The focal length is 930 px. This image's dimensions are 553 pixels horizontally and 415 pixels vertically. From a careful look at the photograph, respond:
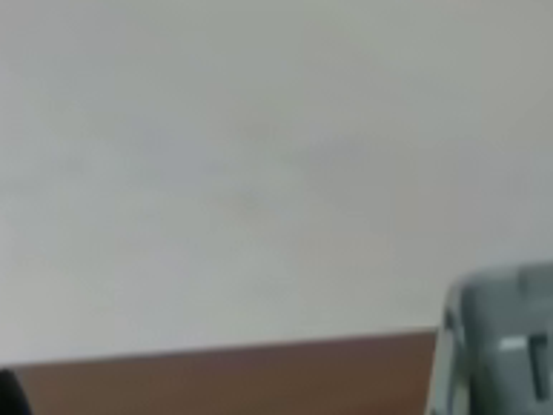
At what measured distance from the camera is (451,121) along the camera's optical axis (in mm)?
628

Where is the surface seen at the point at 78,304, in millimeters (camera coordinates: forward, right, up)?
(759, -143, -71)

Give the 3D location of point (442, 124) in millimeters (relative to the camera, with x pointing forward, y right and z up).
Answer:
(630, 114, 57)

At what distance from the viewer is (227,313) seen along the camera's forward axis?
2.385 feet

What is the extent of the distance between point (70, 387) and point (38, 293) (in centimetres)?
7.7

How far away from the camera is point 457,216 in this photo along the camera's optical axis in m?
0.65

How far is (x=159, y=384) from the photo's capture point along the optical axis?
27.98 inches

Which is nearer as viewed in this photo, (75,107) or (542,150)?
(542,150)

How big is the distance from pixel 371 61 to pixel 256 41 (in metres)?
0.08

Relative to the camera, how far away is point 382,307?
27.19 inches

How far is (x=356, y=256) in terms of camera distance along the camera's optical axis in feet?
2.24

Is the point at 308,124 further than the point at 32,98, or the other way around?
the point at 32,98

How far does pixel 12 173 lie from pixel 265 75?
0.21m

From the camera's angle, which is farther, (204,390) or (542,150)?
(204,390)

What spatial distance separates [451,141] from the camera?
633mm

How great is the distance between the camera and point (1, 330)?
78.6cm

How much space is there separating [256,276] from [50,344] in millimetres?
178

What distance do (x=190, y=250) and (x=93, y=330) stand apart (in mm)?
107

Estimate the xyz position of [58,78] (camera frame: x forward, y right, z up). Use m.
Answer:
(0.699, -0.150, 0.093)

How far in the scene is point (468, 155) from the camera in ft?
2.08

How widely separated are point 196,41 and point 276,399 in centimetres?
25.0
